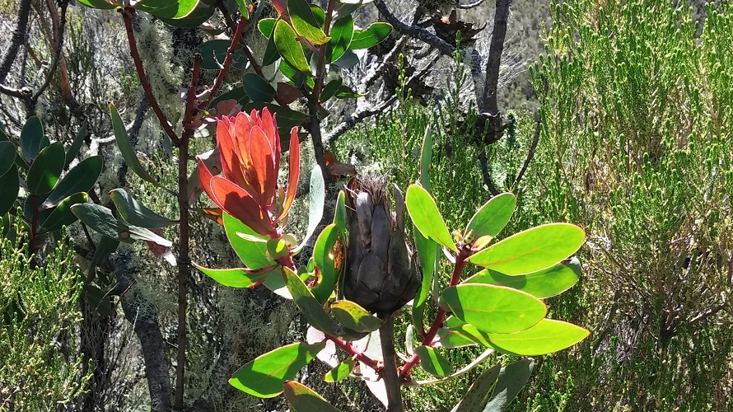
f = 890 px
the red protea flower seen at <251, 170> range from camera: 71.4 centimeters
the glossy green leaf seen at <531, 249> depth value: 65.9 centimeters
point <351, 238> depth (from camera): 72.8 centimeters
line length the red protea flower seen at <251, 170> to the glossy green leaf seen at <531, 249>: 22.9 centimeters
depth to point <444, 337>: 73.4 centimeters
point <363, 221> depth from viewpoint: 71.5 centimeters
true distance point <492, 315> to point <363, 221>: 12.9 centimeters
